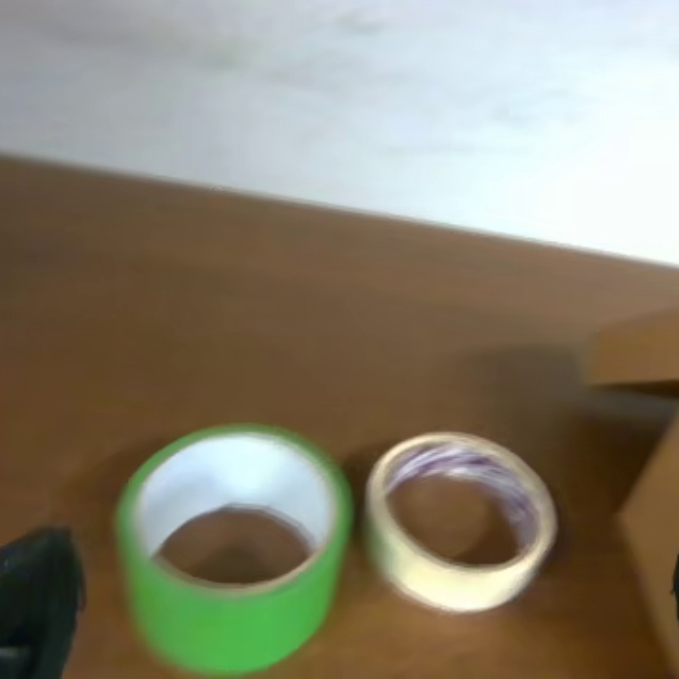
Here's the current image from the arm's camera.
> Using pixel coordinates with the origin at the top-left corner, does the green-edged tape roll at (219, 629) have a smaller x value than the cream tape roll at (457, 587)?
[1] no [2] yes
2
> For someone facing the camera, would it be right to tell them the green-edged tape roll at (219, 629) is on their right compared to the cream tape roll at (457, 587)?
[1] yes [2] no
1
